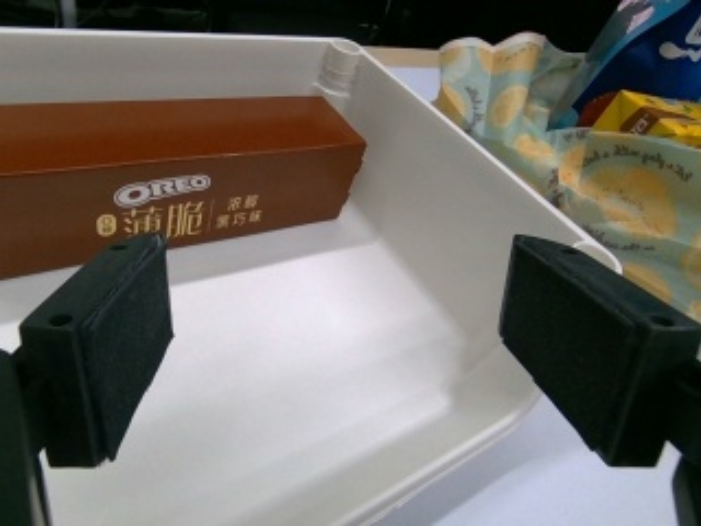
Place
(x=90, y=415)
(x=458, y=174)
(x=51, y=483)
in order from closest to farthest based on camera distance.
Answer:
(x=90, y=415) < (x=51, y=483) < (x=458, y=174)

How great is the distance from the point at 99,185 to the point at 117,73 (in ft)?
0.20

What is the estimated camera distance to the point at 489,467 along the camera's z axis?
7.97 inches

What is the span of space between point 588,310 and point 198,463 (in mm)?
139

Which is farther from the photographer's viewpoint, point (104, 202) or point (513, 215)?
point (513, 215)

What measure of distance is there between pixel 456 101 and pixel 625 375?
8.94 inches

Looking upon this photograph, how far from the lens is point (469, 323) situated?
9.48 inches

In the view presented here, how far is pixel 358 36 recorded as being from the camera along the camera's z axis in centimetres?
115.8

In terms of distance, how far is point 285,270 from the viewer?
0.24 meters

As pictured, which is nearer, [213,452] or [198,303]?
[213,452]

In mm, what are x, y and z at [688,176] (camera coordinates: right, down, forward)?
(152, -39, 229)

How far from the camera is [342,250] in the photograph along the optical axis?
10.42 inches

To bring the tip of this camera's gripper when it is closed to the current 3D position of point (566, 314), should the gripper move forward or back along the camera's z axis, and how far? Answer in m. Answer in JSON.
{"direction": "back", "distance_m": 0.023}

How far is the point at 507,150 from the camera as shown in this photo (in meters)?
0.25

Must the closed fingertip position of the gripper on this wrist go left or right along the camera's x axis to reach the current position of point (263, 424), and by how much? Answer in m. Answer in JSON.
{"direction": "left", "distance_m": 0.033}

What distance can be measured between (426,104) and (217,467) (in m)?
0.19

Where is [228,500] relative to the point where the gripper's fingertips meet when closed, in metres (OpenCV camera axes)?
(-0.041, 0.080, 0.047)

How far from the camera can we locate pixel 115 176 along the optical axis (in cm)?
18.0

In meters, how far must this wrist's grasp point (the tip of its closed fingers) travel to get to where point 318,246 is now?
0.15

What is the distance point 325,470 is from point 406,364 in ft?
0.21

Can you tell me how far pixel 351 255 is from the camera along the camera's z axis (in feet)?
0.87

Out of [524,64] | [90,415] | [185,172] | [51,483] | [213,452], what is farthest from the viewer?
[524,64]

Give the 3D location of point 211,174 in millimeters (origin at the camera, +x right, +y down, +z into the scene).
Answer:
(-62, -39, 206)

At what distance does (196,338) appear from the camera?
198 millimetres

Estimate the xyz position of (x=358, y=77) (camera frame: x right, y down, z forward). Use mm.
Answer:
(4, -106, 273)

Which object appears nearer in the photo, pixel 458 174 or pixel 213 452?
pixel 213 452

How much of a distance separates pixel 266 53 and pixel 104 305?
8.25 inches
